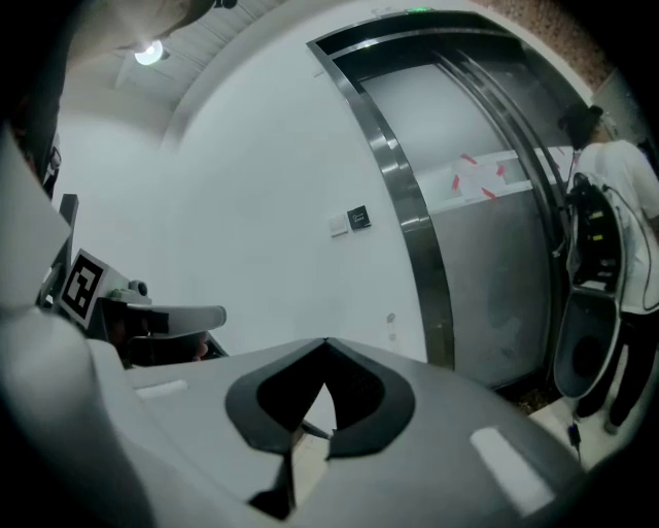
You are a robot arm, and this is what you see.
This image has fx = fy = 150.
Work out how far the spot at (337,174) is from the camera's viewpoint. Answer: approximately 678 mm
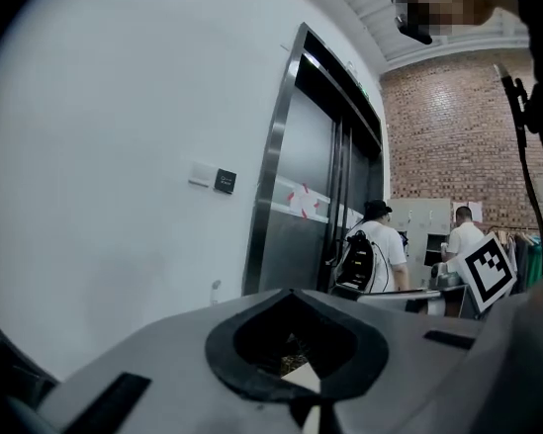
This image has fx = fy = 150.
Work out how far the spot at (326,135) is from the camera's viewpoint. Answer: approximately 1301 mm
